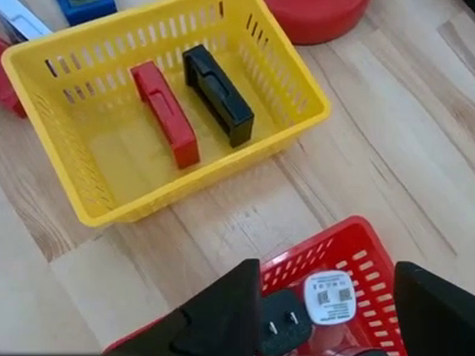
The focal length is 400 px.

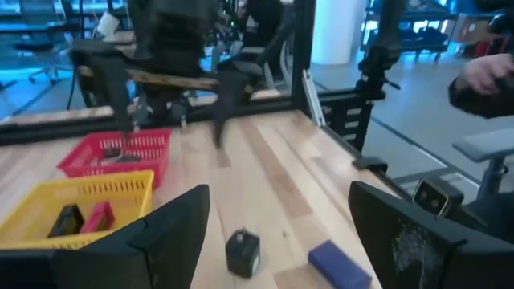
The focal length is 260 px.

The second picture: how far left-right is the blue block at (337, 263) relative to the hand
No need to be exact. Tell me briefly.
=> Something like 8 centimetres right.
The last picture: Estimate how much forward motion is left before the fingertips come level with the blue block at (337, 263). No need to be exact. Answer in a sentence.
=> I'd say 13 centimetres.
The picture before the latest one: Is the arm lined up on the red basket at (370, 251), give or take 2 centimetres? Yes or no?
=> No
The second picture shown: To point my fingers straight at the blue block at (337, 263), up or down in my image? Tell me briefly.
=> Down, in its own frame.
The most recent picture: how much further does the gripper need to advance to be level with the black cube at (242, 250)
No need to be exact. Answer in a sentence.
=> It's 13 centimetres.
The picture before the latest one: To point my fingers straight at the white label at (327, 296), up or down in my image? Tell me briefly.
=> Down from the camera's view.
